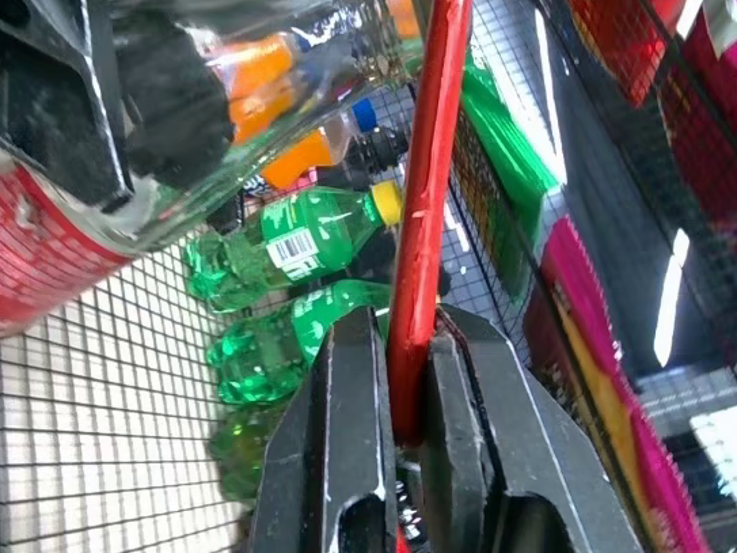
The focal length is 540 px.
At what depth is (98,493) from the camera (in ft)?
0.72

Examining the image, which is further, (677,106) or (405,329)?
(677,106)

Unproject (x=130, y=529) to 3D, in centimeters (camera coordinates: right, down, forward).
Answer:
(-10.5, 11.2, 23.4)

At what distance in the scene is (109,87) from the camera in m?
0.07

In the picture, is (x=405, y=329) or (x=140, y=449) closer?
(x=405, y=329)

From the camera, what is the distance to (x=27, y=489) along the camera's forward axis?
0.611ft

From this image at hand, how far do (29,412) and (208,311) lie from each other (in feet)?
0.59

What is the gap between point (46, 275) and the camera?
0.10 metres

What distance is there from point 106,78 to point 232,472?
0.29 m

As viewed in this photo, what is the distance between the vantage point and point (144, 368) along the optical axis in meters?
0.28

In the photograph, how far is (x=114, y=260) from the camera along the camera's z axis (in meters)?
0.10

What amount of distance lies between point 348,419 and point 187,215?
0.06 meters

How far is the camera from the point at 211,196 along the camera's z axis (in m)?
0.10

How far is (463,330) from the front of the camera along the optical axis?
0.272 feet

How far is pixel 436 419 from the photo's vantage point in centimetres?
7.3

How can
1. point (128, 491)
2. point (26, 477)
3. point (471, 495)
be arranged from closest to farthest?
point (471, 495) < point (26, 477) < point (128, 491)

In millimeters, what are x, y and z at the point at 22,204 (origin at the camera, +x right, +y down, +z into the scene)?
(-58, -12, 87)

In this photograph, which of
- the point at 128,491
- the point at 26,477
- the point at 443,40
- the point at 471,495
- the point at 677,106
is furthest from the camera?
the point at 677,106

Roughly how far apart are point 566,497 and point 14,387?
0.675 ft

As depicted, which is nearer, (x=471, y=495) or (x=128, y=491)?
(x=471, y=495)

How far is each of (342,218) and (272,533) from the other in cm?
31.1

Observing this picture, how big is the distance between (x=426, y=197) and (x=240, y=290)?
0.983ft

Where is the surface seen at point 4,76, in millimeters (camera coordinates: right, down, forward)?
(-48, -26, 68)
